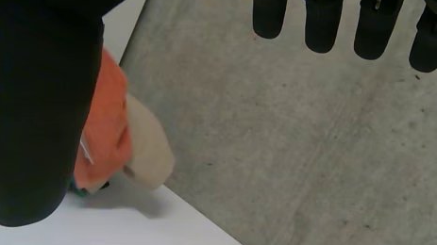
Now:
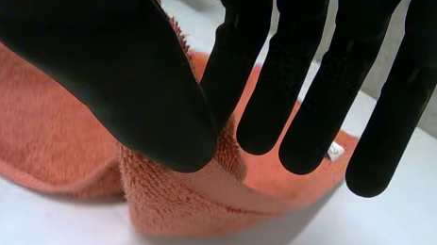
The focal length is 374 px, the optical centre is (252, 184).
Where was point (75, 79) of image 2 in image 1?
on the gripper
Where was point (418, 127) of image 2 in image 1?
out of view
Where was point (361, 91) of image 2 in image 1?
out of view
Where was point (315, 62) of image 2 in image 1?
out of view
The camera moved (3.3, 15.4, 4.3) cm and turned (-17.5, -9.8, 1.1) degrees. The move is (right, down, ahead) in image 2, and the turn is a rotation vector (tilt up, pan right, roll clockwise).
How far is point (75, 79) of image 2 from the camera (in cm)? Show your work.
Match in image 1: it moves with the camera, so can't triangulate
Depth: about 6.4 cm
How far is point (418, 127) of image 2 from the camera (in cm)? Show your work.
Match in image 1: out of view, so can't triangulate
Depth: about 60.7 cm
